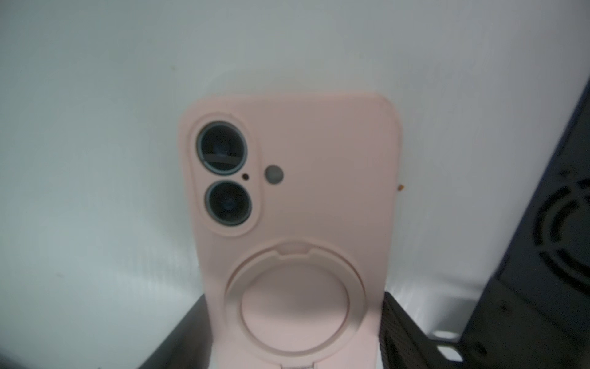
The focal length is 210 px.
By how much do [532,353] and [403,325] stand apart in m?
0.06

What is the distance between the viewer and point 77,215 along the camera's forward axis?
0.274ft

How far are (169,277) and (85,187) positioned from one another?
48 millimetres

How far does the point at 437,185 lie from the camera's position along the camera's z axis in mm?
82

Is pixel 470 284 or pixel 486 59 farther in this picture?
pixel 470 284

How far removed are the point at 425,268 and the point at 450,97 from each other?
0.07 m

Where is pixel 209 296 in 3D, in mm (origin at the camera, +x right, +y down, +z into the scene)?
(-34, 42, 82)

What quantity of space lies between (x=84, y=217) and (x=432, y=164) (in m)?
0.14

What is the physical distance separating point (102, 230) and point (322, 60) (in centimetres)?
10.7

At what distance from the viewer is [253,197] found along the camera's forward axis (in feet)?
0.23

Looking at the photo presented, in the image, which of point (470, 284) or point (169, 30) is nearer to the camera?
point (169, 30)

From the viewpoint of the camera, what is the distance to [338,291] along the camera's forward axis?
0.271ft

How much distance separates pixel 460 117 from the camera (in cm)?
7.5

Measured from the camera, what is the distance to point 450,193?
0.274ft

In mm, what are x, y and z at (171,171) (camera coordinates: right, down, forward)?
(-48, -4, 80)

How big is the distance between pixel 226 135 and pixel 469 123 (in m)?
0.09

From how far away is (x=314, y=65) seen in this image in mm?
70

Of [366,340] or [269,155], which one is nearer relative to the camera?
[269,155]

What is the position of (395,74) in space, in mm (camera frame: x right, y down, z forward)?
(34, -35, 71)

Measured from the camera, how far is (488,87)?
0.236 ft

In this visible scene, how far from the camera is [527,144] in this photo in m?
0.08
